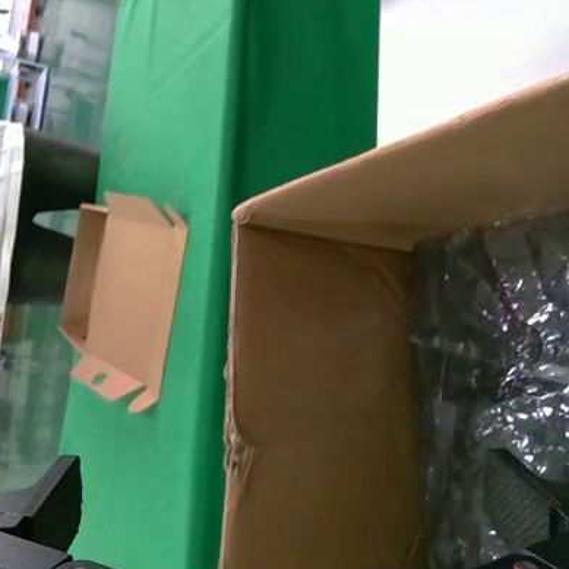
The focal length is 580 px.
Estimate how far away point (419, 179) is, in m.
0.208
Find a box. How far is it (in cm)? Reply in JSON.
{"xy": [122, 293], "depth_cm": 89.6}
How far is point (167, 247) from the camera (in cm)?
80.9
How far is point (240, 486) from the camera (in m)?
0.252
